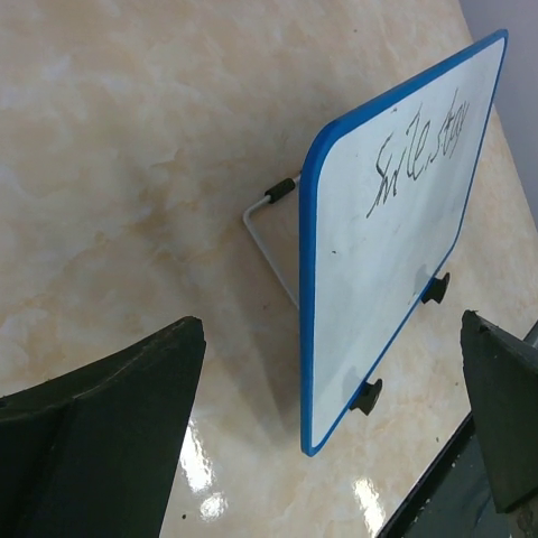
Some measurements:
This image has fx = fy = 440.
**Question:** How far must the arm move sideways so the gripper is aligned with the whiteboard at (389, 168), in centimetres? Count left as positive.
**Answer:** -2.9

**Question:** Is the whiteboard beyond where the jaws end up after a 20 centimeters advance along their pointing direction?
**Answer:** no

